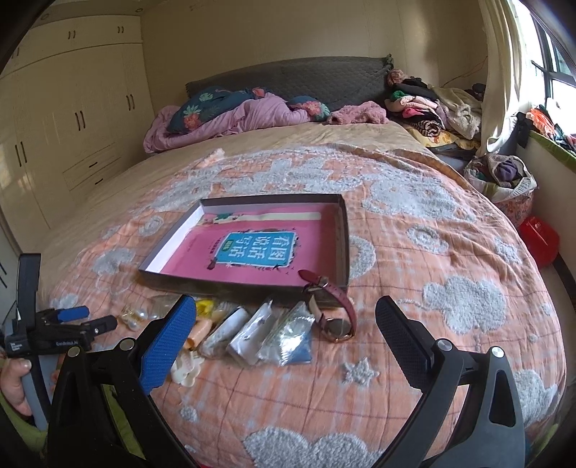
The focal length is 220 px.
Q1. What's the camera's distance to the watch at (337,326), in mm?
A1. approx. 231 millimeters

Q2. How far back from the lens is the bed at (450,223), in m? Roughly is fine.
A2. approx. 0.34 meters

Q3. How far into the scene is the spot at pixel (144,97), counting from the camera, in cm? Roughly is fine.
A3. approx. 199 centimeters

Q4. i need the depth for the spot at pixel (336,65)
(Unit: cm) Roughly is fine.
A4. approx. 153 centimeters

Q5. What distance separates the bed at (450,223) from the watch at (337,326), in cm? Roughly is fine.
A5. approx. 31 centimeters

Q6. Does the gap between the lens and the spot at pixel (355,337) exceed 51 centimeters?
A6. no

